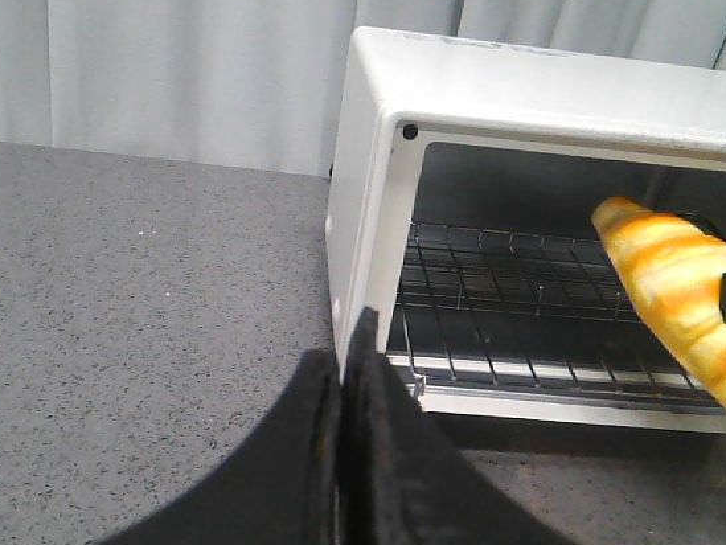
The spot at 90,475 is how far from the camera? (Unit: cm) roughly 34.6cm
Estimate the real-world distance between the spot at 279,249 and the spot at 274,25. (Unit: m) roughly 0.252m
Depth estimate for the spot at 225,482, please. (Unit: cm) roughly 7.3cm
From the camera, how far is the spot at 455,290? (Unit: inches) roughly 19.6in
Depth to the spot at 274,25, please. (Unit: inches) roughly 26.4in
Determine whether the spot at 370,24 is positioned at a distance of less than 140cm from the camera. yes
